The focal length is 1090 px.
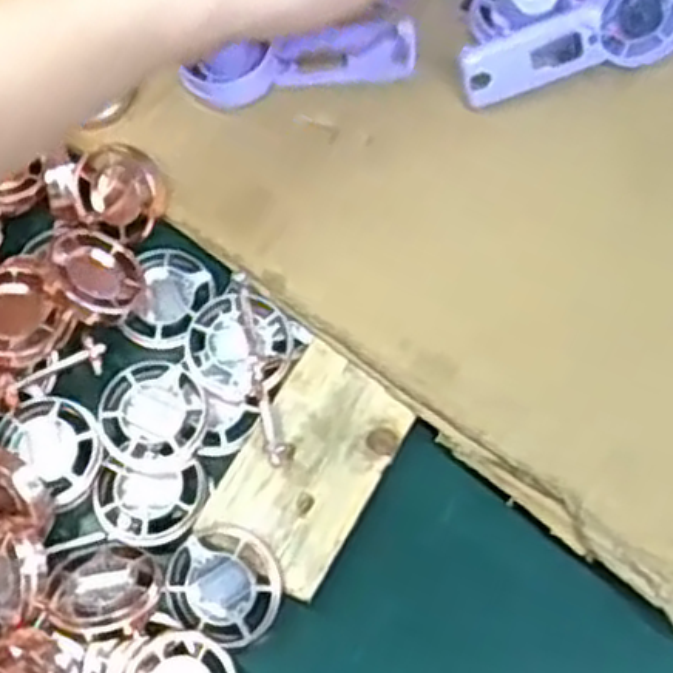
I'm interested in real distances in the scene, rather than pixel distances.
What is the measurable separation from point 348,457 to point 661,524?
0.10 m

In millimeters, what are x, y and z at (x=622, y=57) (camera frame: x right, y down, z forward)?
(112, -110, 433)

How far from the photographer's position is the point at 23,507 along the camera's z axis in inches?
14.22

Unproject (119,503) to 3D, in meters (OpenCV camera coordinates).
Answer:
(-0.076, 0.059, 0.380)

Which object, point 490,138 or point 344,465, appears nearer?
point 344,465

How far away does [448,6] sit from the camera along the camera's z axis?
1.468ft

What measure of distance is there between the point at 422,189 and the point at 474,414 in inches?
3.66

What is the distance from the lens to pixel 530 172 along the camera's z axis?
41.7 cm

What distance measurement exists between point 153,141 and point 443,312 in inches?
5.28

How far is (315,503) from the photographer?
1.234 ft

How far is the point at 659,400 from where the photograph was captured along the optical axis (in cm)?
37.5

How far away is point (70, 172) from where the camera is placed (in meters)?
0.41

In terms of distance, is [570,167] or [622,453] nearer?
[622,453]

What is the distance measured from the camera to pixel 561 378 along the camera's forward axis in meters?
0.38

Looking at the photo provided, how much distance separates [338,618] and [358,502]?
40mm

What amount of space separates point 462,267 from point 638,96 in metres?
0.10

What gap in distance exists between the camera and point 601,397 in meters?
0.38

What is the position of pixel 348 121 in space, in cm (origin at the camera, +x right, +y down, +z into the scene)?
(0.4, -8.4, 42.6)

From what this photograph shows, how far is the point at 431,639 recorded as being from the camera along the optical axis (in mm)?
372

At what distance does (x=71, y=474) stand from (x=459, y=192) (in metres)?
0.18

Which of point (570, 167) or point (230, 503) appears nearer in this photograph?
point (230, 503)
